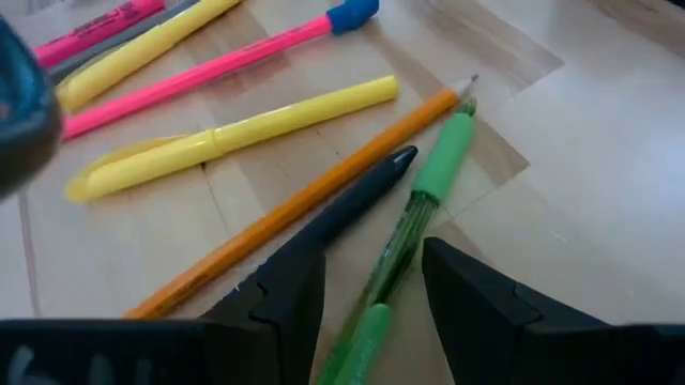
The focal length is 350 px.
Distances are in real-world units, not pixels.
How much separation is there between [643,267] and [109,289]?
17.6 centimetres

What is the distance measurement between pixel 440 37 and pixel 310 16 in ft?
0.22

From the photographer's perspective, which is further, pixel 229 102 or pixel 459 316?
pixel 229 102

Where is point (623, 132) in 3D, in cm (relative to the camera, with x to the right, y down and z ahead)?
(9.9, -2.3, 12.2)

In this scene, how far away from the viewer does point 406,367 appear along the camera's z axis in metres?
0.10

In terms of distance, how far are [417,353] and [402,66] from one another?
11.3 centimetres

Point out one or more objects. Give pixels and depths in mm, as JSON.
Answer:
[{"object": "orange pencil", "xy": [311, 198], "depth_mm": 125}, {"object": "green pen", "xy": [412, 215], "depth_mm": 116}]

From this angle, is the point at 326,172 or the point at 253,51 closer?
the point at 326,172

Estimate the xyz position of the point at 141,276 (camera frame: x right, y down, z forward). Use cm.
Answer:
(-7.4, 2.9, 12.4)

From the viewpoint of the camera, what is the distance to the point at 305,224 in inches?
4.87

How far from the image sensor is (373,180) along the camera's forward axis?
121mm

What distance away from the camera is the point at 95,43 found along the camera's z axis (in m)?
0.19

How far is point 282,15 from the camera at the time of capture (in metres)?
0.18

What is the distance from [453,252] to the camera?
93 millimetres

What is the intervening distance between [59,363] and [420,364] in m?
0.09

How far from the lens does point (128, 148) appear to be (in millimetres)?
145

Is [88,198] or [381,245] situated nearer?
[381,245]

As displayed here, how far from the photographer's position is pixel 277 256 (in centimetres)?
11.6
